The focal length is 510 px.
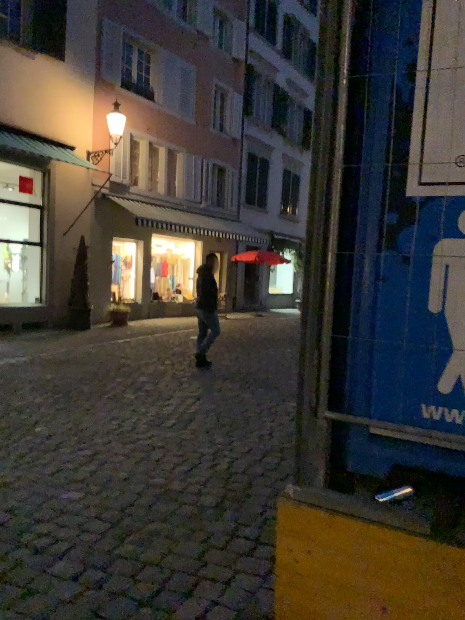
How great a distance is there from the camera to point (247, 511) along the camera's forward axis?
2896 millimetres

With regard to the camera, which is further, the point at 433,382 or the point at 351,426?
the point at 351,426

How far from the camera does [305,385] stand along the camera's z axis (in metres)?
1.92

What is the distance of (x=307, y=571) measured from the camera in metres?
1.85

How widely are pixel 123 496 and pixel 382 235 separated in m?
2.24

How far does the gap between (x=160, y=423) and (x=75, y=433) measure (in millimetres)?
719

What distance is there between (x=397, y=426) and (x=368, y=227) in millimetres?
724

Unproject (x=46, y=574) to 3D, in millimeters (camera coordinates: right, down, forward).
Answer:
(-836, 1220, 2314)

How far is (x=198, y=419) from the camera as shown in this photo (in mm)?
4684

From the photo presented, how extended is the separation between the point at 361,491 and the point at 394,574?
295 millimetres

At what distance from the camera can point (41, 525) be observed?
277cm

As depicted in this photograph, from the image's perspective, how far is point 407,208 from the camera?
5.90 ft

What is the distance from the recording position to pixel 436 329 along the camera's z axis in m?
1.76

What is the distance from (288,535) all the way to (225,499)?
1.23 m

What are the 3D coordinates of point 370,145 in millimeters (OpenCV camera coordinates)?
(510, -579, 1883)

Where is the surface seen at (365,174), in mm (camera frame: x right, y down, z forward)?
(496, -477, 1900)

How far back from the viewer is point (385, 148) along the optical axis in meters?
1.83

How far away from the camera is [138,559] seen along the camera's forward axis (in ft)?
7.95

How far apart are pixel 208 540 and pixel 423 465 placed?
1.29 m
